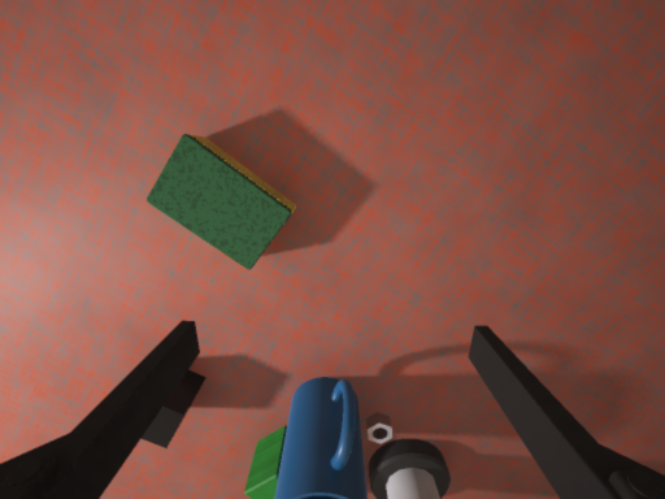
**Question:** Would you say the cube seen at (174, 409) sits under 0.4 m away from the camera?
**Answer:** Yes

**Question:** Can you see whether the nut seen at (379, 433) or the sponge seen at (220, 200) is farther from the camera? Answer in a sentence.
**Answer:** For the nut seen at (379, 433) versus the sponge seen at (220, 200), the deeper object is the nut.

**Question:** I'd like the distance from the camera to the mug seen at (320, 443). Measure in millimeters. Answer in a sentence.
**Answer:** Looking through the camera, the mug seen at (320, 443) is about 228 mm away.

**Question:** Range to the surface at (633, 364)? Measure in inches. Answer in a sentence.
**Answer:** The z-distance from the camera to the surface at (633, 364) is 11.5 in.

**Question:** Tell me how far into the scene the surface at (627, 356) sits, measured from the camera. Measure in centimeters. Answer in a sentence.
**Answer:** From the viewpoint of this photo, the surface at (627, 356) is 28.8 cm away.

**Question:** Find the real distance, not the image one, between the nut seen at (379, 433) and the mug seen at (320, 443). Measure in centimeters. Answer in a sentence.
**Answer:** The straight-line distance between the nut seen at (379, 433) and the mug seen at (320, 443) is 11.4 cm.

